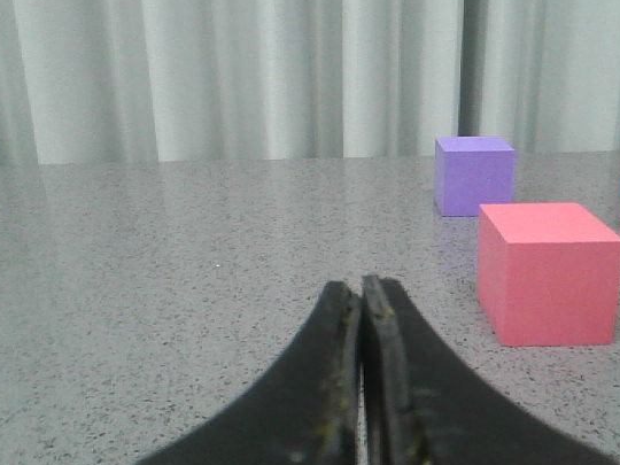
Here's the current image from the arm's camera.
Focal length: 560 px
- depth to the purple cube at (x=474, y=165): 48.5 cm.
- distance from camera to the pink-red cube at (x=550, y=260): 28.8 cm.
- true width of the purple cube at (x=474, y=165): 6.6 cm.
